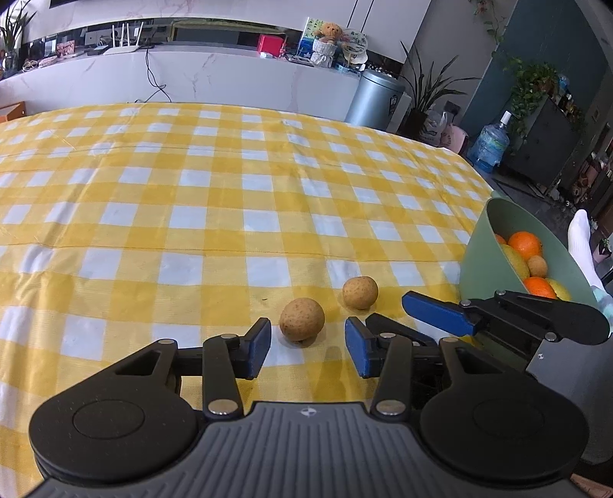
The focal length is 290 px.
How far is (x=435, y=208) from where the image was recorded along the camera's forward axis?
0.345 metres

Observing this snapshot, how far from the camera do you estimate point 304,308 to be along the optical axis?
0.543ft

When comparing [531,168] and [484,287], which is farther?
[531,168]

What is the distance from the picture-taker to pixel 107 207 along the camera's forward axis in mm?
198

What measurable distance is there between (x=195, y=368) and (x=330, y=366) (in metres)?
0.097

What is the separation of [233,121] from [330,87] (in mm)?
1349

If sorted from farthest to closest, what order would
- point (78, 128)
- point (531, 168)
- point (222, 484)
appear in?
point (531, 168)
point (78, 128)
point (222, 484)

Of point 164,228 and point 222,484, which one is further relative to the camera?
point 164,228

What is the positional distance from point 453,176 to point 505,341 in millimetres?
410

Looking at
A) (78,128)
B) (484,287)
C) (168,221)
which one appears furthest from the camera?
(78,128)

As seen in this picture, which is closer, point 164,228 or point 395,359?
point 395,359

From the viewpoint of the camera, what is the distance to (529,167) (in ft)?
6.979

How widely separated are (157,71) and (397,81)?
130.0 cm

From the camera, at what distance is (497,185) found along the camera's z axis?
188.9 centimetres

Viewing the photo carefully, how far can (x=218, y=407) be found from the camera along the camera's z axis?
6.0 cm

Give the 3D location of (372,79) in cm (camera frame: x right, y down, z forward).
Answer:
(34.2, -92.2, 125.9)

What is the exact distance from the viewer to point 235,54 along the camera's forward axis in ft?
3.888

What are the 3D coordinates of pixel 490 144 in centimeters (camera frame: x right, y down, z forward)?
(149.0, -89.9, 184.3)

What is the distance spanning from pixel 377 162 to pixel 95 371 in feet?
1.309

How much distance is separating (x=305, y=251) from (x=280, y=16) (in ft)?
5.643

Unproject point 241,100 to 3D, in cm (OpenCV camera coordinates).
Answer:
(-36.3, -85.3, 138.1)

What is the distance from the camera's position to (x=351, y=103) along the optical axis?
5.004ft

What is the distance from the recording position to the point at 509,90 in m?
1.741
